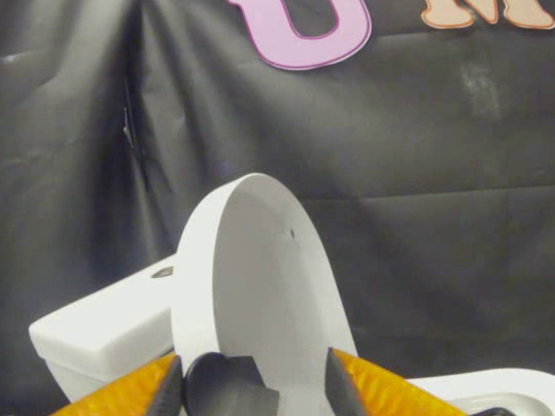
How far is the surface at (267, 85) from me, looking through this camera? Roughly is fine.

The camera is 71 centimetres from the surface at (267, 85).

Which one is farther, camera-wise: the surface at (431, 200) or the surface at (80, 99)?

My answer is the surface at (431, 200).

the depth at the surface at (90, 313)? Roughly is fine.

Approximately 24 centimetres.

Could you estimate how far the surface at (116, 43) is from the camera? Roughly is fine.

Close to 57 centimetres.

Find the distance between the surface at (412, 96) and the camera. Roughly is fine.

Around 62 centimetres.

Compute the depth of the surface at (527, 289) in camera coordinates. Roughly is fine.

The camera is 58 centimetres from the surface at (527, 289).

